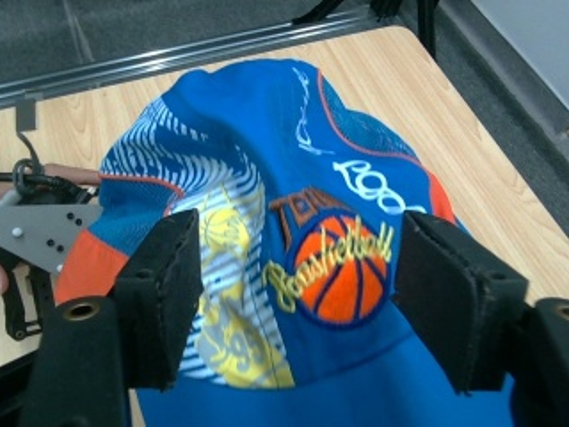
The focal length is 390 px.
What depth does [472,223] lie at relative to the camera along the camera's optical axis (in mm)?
440

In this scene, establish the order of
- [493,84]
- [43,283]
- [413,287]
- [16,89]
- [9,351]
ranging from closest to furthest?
[413,287]
[43,283]
[9,351]
[16,89]
[493,84]

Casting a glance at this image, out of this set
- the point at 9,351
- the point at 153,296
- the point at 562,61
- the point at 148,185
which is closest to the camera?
the point at 153,296

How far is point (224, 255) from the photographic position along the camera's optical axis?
4.93 inches

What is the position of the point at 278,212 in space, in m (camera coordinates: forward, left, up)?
(0.109, 0.002, 0.000)

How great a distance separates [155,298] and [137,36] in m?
1.493

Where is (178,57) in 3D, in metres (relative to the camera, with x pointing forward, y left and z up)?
(1.302, 0.363, 0.533)

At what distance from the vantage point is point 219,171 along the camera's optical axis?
144 millimetres

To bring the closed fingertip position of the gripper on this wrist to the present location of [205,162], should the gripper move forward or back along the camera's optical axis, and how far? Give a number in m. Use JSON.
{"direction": "forward", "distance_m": 0.035}

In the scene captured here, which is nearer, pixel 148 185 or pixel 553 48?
pixel 148 185

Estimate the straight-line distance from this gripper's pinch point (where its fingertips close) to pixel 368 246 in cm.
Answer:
2.2

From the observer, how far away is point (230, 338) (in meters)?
0.126

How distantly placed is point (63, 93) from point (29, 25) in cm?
32.4

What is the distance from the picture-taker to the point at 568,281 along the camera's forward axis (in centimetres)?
42.5

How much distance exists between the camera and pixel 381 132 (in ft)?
0.559

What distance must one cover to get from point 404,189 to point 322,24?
4.856ft

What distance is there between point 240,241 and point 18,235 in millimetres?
183

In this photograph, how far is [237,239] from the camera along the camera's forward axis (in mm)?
124

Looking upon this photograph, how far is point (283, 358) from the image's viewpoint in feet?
0.383

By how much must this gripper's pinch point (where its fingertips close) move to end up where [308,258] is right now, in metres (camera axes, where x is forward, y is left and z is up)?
(-0.005, -0.003, -0.006)

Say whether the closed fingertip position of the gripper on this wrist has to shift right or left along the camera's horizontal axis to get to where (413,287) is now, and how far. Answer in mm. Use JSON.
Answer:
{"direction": "right", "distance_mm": 26}

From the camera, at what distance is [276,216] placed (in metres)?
0.109

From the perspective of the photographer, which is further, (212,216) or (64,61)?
(64,61)

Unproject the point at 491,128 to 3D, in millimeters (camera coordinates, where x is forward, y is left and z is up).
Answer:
(1330, -696, 285)

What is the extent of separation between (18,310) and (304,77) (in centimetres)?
27.0

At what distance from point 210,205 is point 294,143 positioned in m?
0.040

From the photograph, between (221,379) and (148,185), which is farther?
(148,185)
